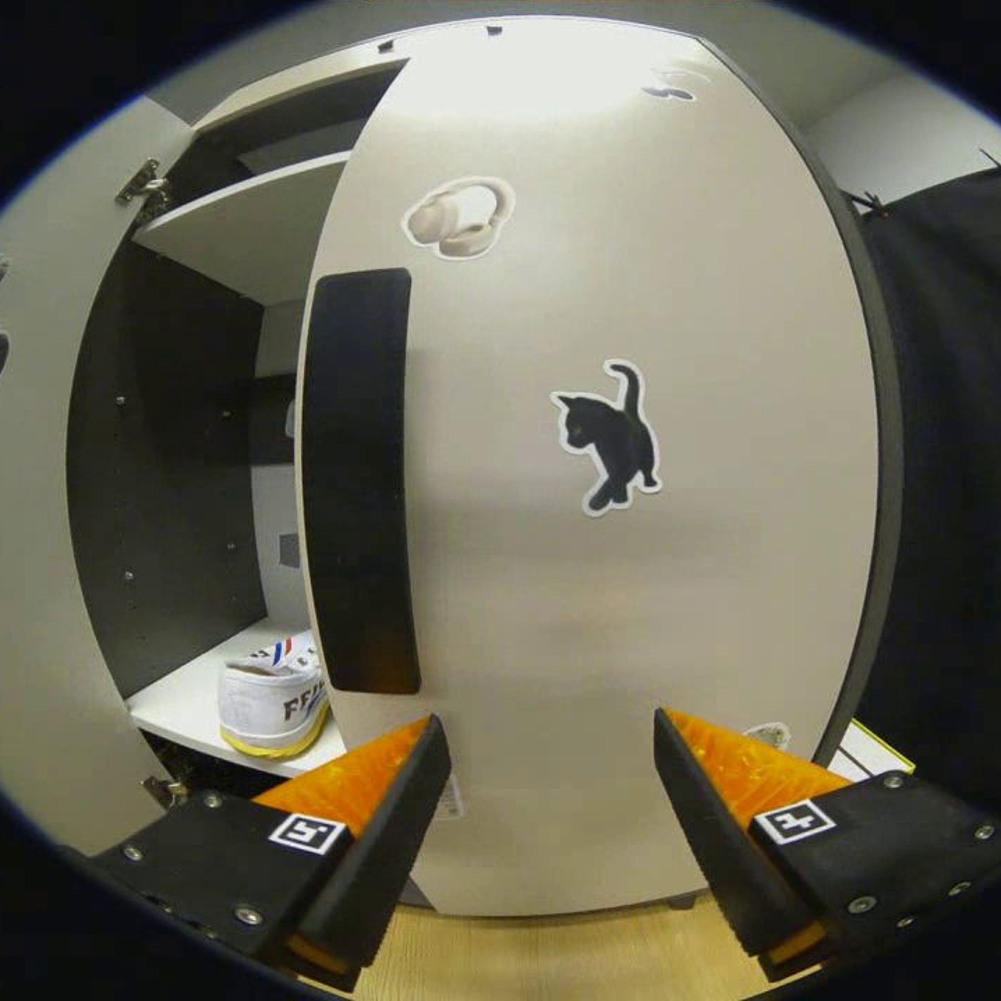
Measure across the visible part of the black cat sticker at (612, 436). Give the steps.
Actual size ≈ 3.5 cm
Edge pixels: (562, 448), (652, 427)
Size in the image = sqrt((652 - 562)^2 + (448 - 427)^2) = 92 px
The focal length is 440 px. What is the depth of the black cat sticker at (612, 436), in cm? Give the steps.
Distance from the camera = focal length * actual size / size in the image = 440 * 3.5 / 92 = 16.7 cm
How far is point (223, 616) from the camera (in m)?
0.465
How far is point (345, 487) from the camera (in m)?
0.120
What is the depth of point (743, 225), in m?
0.149
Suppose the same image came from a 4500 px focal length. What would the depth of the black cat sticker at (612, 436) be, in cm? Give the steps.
Distance from the camera = focal length * actual size / size in the image = 4500 * 3.5 / 92 = 171.2 cm
